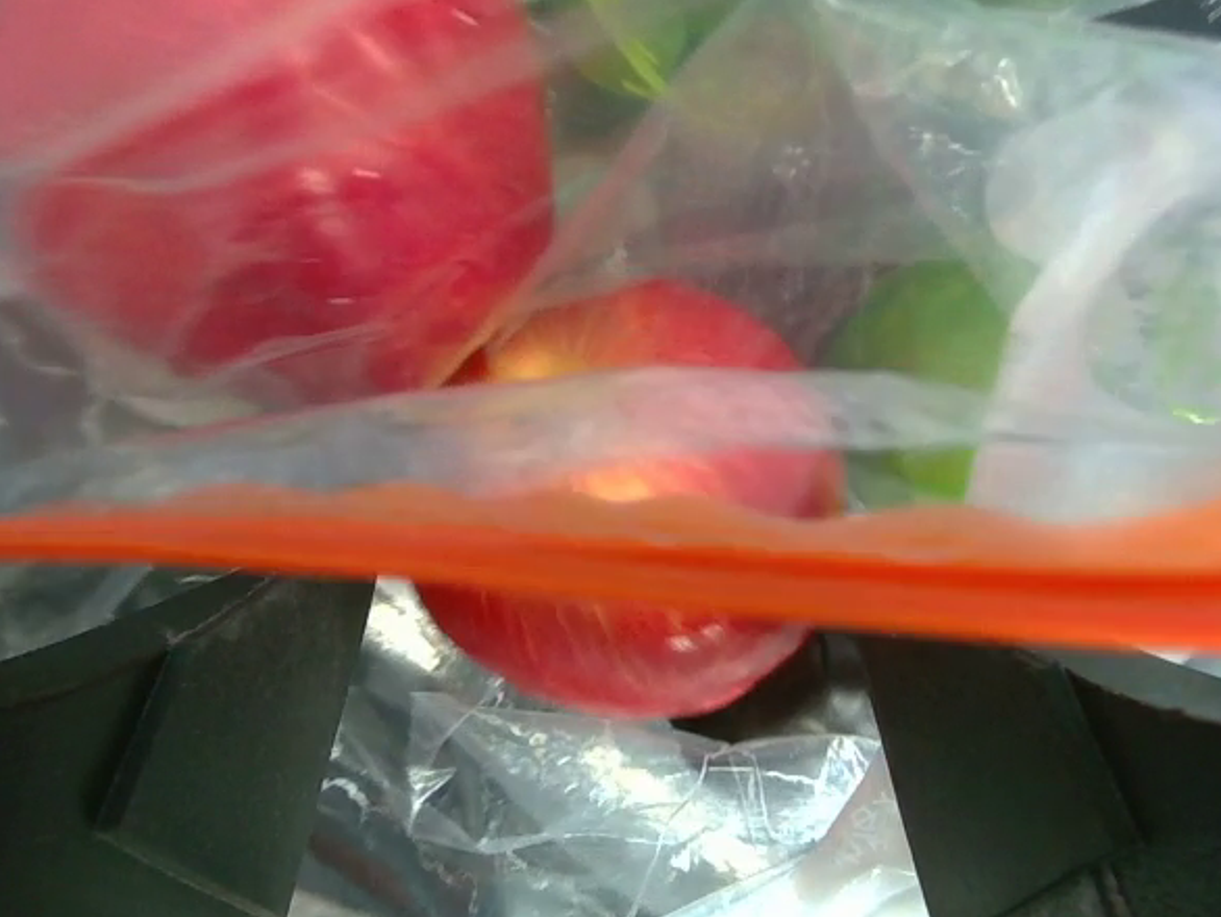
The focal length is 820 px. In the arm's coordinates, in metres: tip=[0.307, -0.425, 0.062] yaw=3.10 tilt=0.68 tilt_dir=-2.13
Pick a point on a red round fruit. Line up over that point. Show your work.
Red round fruit: pixel (615, 645)
Spot straight below the gripper: (607, 546)
Offset right in the image ~ -0.009 m
Offset up in the image ~ -0.003 m
Image right, in the arm's axes = (cos(yaw), sin(yaw)) = (cos(3.10), sin(3.10)) = (-0.999, 0.042)
Image up, in the arm's axes = (-sin(yaw), cos(yaw)) = (-0.042, -0.999)
Move = offset right * image right + offset up * image up = -0.009 * (-0.999, 0.042) + (-0.003) * (-0.042, -0.999) = (0.009, 0.003) m
New position = tip + move = (0.307, -0.425) + (0.009, 0.003) = (0.316, -0.422) m
Distance to move = sqrt(0.009**2 + 0.003**2) = 0.009 m
Lined up before moving (within 0.02 m)? 0.009 < 0.02, so yes
